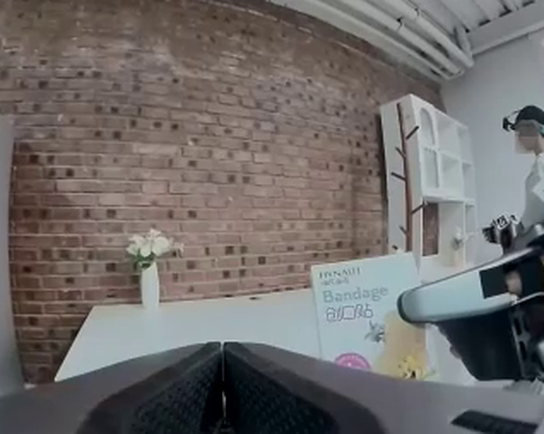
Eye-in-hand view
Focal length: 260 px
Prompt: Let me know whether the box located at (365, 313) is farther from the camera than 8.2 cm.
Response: Yes.

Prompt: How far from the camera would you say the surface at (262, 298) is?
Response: 128.0 cm.

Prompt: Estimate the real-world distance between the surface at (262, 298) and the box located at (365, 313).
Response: 113.8 cm.

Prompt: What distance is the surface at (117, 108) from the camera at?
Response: 100.0 cm.

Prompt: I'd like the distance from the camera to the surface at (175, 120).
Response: 114.2 cm.

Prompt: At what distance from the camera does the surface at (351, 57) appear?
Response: 186.8 cm.

